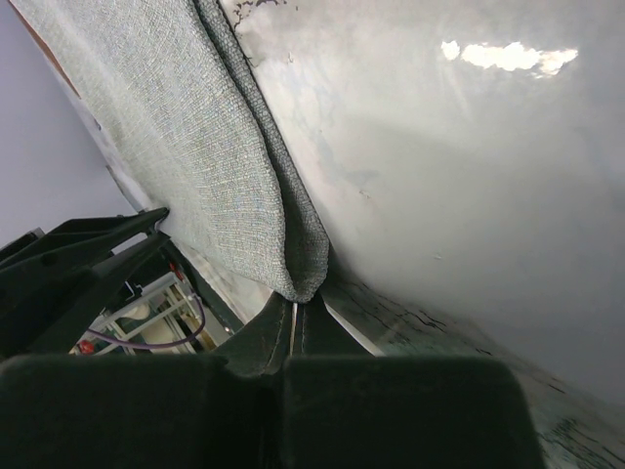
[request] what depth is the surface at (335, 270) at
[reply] 4.9 in
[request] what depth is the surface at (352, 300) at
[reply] 5.0 in
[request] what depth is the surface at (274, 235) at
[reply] 4.7 in
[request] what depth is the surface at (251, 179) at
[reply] 4.7 in
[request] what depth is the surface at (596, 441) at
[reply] 2.8 in
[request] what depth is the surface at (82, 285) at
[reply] 10.1 in
